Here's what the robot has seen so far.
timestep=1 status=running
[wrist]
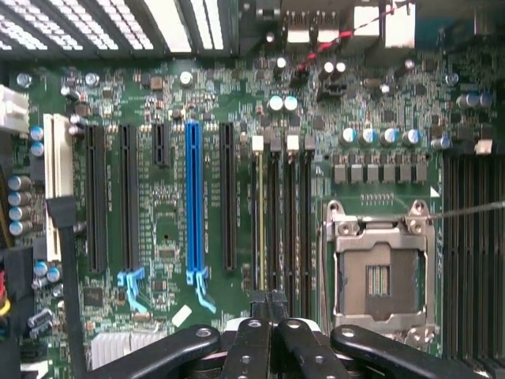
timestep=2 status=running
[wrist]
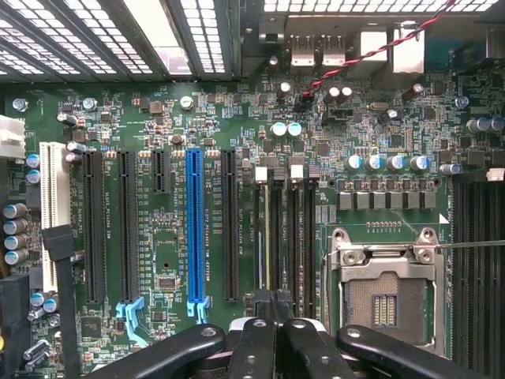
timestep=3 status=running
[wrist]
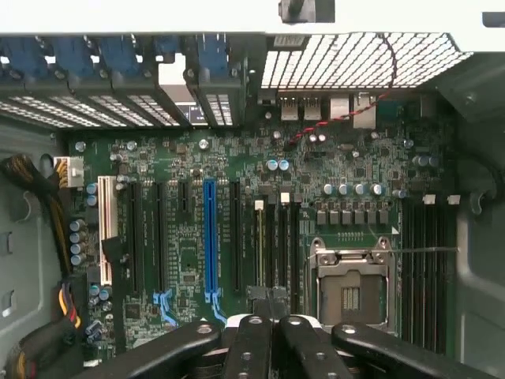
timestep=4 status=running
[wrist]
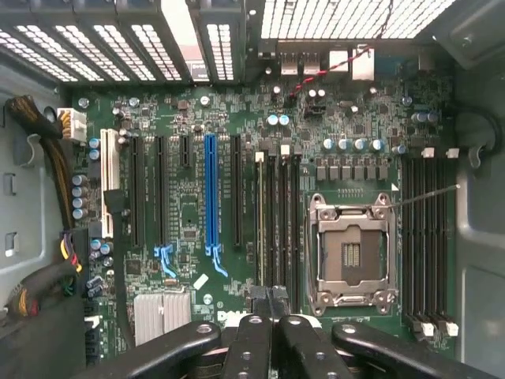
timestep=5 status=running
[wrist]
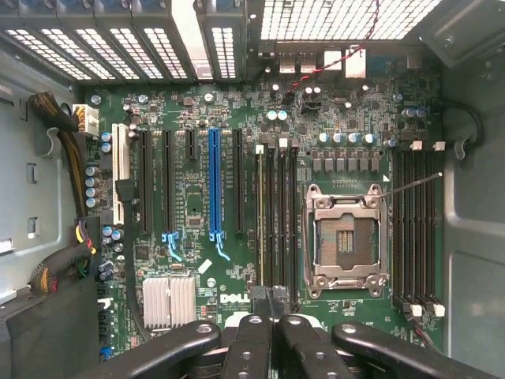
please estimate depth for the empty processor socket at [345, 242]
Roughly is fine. about 28 cm
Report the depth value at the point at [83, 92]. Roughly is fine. about 27 cm
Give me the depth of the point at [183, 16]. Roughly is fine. about 17 cm
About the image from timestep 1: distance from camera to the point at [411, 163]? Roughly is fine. about 20 cm
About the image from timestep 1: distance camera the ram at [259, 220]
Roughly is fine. about 19 cm
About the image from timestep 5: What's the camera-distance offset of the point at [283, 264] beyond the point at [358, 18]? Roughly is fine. about 6 cm
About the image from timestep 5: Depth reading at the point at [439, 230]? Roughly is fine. about 28 cm
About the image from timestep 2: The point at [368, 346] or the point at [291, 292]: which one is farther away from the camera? the point at [291, 292]
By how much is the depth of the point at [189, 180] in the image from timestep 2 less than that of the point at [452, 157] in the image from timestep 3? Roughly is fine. 8 cm
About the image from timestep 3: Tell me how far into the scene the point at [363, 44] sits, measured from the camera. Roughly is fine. about 14 cm
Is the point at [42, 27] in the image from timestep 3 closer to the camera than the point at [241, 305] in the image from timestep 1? yes
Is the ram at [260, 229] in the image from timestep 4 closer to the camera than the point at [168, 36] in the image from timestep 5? no
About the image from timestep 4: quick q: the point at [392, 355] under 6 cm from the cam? no
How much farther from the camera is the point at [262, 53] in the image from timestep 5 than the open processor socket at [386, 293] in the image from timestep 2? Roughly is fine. 6 cm
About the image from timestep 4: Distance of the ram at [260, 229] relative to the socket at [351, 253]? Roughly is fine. about 8 cm
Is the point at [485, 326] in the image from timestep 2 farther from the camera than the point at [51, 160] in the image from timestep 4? no
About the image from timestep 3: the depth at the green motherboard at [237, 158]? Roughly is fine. about 26 cm
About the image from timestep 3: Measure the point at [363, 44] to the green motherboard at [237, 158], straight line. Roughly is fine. about 13 cm
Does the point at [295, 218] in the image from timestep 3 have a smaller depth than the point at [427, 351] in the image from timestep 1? no
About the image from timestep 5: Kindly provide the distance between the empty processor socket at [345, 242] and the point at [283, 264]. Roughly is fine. about 6 cm
